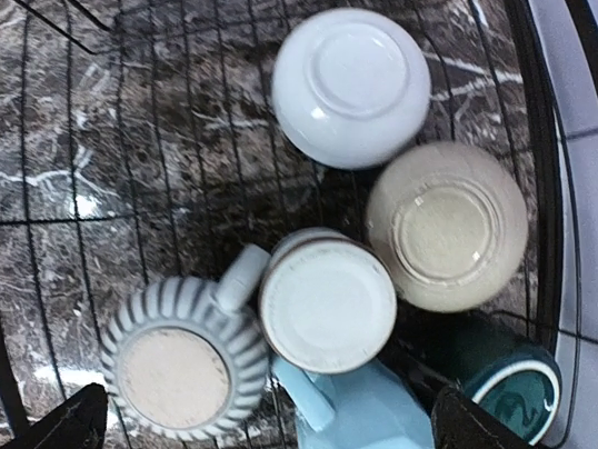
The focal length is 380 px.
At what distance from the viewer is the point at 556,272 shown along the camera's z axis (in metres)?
0.298

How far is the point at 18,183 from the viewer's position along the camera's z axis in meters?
0.273

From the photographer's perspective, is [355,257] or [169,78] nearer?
[355,257]

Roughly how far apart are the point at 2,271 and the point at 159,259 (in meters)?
0.163

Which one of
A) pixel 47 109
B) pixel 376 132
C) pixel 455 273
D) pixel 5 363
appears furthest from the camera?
pixel 47 109

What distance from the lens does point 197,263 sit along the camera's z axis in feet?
0.919

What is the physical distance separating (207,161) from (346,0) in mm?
181

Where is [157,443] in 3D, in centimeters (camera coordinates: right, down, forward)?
(-12.1, 19.3, 27.9)

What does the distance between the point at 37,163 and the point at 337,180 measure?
0.256 metres

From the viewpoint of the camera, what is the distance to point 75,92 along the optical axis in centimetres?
27.4

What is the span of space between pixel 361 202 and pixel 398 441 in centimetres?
17.5

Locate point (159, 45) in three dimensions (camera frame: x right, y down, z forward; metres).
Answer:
(-0.114, -0.150, 0.277)

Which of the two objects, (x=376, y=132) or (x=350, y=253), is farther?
(x=376, y=132)

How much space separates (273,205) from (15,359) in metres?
0.286

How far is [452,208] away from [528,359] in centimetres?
9.6

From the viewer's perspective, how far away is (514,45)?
0.953ft

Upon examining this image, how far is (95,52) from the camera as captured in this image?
10.80 inches

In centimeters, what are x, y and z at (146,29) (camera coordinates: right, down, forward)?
(-12.8, -16.7, 27.6)

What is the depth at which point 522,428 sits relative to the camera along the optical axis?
0.178m

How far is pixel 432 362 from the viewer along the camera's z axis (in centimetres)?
22.1

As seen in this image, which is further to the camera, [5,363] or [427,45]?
[427,45]

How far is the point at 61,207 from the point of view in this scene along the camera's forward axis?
0.902ft

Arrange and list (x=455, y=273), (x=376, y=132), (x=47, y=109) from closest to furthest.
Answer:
(x=455, y=273) < (x=376, y=132) < (x=47, y=109)
